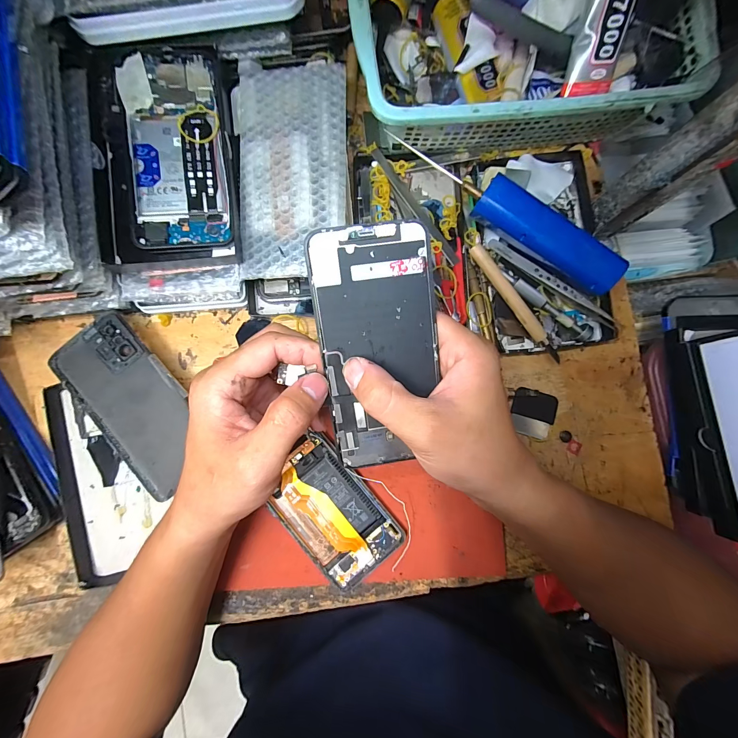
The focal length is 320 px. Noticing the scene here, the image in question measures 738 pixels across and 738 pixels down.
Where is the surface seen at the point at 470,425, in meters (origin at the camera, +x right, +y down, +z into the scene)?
(0.055, 0.030, 0.172)

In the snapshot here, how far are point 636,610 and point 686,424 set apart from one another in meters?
0.173

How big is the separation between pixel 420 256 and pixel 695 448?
1.009ft

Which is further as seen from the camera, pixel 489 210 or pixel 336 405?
pixel 489 210

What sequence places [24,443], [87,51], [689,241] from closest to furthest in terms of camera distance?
[87,51] → [24,443] → [689,241]

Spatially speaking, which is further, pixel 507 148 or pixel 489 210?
pixel 507 148

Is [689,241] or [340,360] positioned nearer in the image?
[340,360]

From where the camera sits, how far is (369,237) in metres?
0.179

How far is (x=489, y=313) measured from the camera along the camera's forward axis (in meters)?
0.285

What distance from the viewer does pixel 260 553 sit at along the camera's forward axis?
0.913ft

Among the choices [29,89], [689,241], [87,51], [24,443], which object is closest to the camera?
[29,89]

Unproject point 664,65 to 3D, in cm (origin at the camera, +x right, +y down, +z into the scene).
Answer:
(23.8, -24.5, 25.7)

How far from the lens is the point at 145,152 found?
244 mm

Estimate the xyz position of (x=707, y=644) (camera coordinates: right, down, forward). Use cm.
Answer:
(20.9, 17.0, 19.7)

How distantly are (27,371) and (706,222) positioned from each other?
74.9 centimetres

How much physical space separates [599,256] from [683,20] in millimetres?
188

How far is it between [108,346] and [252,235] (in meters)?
0.157

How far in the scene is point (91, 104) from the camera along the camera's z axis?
0.808ft

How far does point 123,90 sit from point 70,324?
19.8cm

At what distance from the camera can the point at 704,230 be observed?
0.391 metres

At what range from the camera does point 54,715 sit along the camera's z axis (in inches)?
8.16

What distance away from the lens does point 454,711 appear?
0.229 meters

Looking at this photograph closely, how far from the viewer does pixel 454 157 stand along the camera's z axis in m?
0.284
